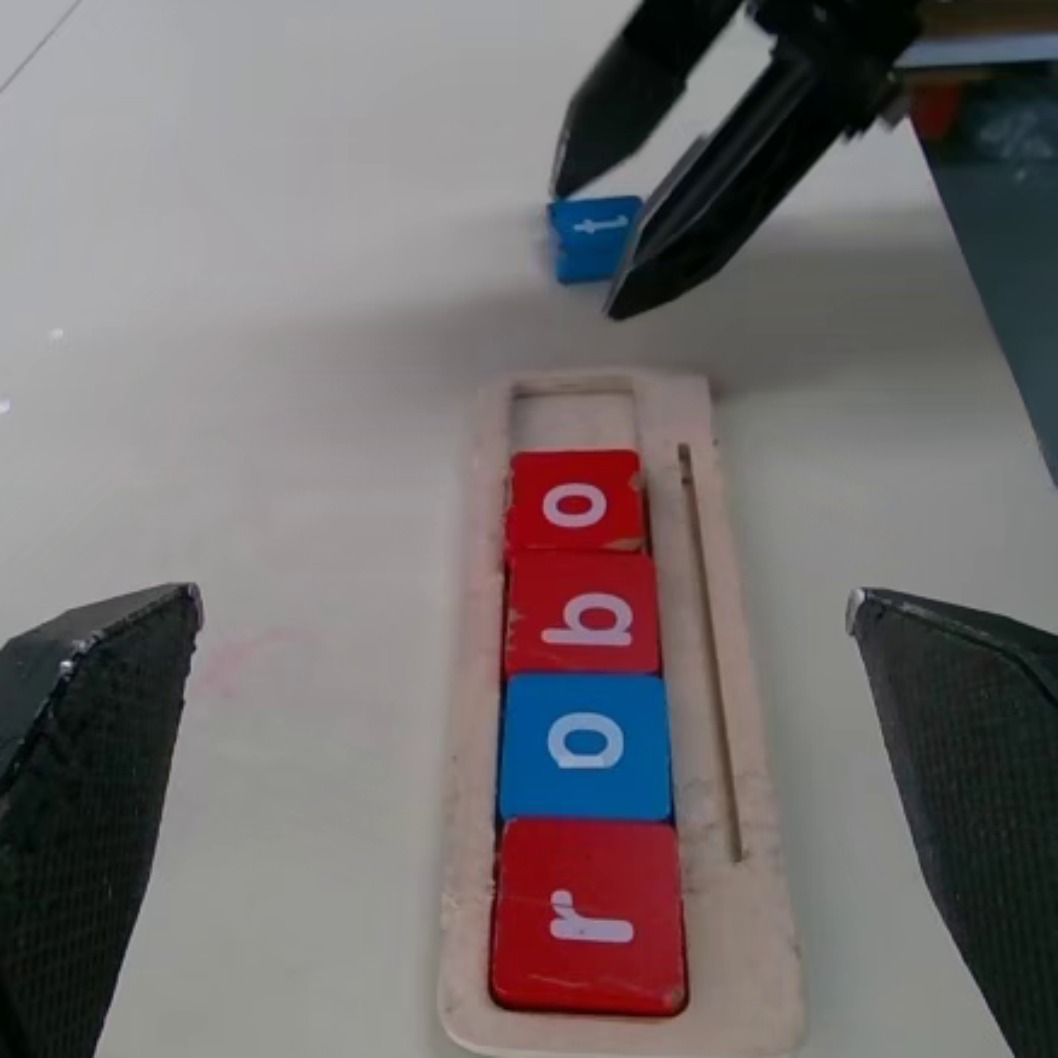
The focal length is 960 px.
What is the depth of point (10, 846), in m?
0.062
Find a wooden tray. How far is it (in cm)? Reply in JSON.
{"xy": [742, 1020], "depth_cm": 14.4}
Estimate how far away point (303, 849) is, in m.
0.169
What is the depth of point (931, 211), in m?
0.285
